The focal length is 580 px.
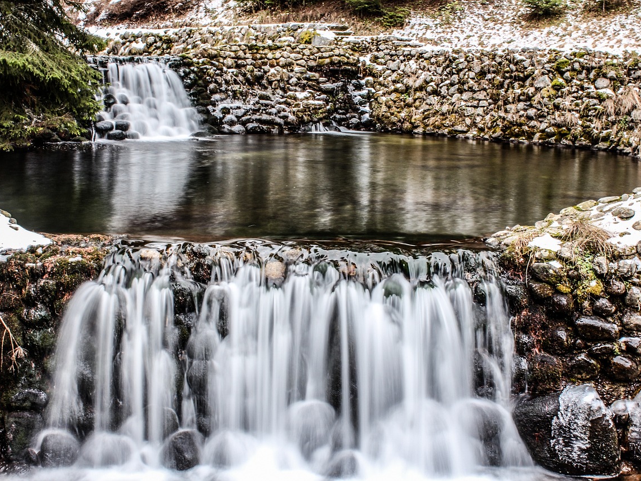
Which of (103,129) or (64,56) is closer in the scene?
(64,56)

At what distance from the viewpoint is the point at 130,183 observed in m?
8.04

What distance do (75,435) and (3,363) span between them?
0.79 metres

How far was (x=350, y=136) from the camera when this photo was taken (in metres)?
13.8

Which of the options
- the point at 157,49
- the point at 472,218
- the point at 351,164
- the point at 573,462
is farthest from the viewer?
the point at 157,49

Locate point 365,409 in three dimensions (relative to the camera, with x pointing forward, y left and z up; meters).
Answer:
(4.65, -0.36, -1.36)

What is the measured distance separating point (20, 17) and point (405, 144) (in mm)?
7505

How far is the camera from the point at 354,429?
181 inches

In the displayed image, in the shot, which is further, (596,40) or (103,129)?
(596,40)

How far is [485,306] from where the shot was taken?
4.69m

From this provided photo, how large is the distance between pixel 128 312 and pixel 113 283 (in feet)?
0.87

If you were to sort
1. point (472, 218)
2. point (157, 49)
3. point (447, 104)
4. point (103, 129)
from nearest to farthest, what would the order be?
point (472, 218) < point (103, 129) < point (447, 104) < point (157, 49)

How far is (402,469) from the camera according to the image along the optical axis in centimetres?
443

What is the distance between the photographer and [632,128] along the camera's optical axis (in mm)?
11618

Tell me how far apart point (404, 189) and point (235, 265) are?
372 cm

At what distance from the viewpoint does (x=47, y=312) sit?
4618 millimetres

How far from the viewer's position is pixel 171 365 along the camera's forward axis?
15.3 feet

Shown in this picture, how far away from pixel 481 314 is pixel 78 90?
21.5 ft

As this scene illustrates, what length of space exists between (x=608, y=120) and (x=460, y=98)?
11.3ft

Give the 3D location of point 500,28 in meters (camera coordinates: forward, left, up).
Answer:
(16.62, -5.20, 6.11)

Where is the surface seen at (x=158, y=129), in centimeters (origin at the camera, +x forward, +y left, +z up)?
(1282, 362, 247)

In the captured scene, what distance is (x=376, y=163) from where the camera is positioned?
32.8 ft
